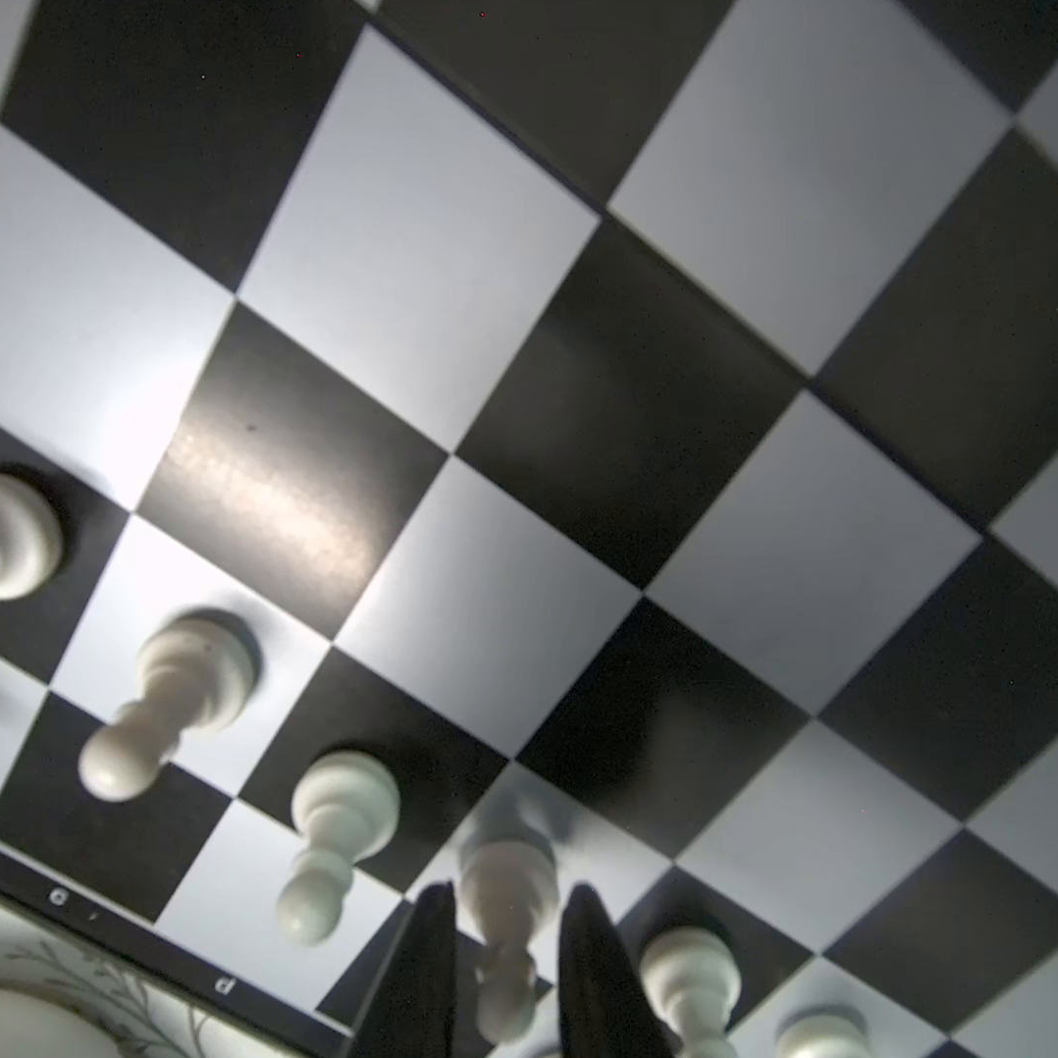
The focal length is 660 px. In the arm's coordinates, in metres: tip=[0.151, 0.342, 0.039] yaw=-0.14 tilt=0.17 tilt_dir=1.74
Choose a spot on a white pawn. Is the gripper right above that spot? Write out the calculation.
White pawn: pixel (504, 921)
Going straight down, the gripper lands at: (505, 923)
Gap right in the picture ≈ 0.000 m
Gap up in the picture ≈ 0.001 m
Picture right, in the arm's axes = (cos(yaw), sin(yaw)) = (cos(-0.14), sin(-0.14)) = (0.990, -0.140)
Picture up, in the arm's axes = (-sin(yaw), cos(yaw)) = (0.140, 0.990)
Move = gap right * picture right + gap up * picture up = 0.000 * (0.990, -0.140) + 0.001 * (0.140, 0.990) = (0.000, 0.001) m
Target = tip + move = (0.151, 0.342) + (0.000, 0.001) = (0.151, 0.343) m
Length of the move = sqrt(0.000^2 + 0.001^2) = 0.001 m
Lined up (within 0.02 m)? 0.001 < 0.02, so yes
